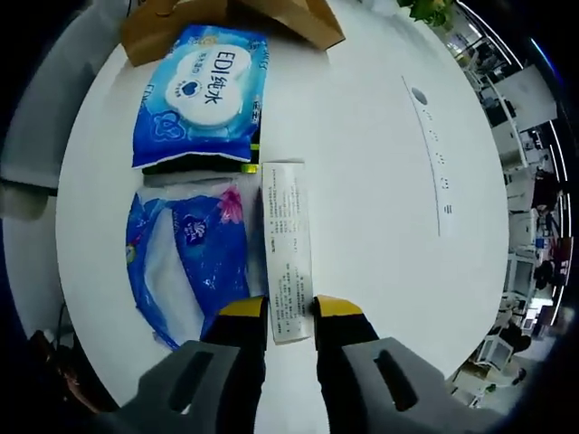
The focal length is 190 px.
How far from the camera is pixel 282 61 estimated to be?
0.190 meters

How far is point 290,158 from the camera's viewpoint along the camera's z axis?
0.180 meters

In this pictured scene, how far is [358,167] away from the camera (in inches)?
7.67

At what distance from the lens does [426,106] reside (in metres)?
0.244

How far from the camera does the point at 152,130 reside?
0.363 ft

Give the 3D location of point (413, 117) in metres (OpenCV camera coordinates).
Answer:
(0.196, -0.152, 0.229)

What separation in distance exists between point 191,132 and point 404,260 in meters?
0.259

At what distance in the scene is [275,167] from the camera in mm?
113

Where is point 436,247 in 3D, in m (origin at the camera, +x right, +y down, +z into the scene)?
(0.212, 0.049, 0.215)

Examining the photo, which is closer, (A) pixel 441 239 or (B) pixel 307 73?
(B) pixel 307 73

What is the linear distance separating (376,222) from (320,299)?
0.416 ft

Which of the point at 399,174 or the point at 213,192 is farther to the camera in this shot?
the point at 399,174

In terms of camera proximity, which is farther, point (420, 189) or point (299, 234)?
point (420, 189)

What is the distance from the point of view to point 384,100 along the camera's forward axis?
21.7 centimetres

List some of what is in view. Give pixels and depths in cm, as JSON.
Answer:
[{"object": "soft blue tissue pack", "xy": [185, 262], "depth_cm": 9.8}, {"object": "long white printed carton", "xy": [288, 244], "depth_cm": 11.1}]

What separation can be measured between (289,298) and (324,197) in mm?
108

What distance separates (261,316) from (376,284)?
0.504 ft

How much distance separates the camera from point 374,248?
7.51 inches
